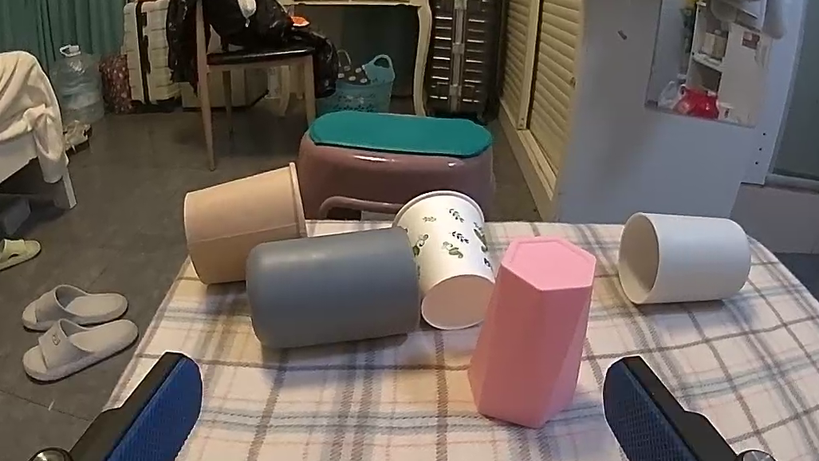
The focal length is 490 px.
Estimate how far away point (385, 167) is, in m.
0.75
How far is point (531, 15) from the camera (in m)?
1.80
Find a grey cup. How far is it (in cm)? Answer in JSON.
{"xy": [332, 287], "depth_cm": 28.8}
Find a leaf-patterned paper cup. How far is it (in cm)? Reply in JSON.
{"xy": [451, 254], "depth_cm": 32.0}
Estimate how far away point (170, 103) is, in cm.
252.5
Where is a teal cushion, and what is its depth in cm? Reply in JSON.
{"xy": [401, 135], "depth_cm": 82.4}
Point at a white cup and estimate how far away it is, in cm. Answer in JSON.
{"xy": [687, 259], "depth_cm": 32.5}
